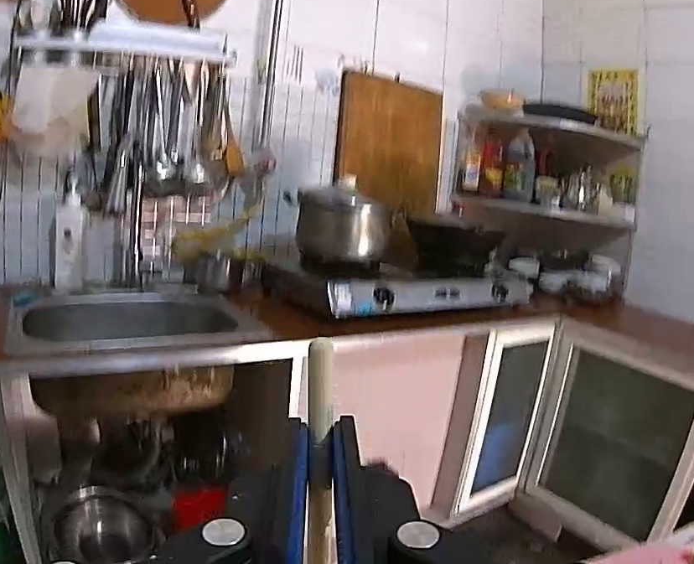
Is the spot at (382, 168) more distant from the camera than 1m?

yes

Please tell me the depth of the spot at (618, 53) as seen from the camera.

1.79m

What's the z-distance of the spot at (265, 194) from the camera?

1.47m

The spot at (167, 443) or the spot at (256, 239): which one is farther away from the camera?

the spot at (256, 239)

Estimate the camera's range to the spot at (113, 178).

1.16m

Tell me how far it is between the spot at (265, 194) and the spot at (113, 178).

0.46m

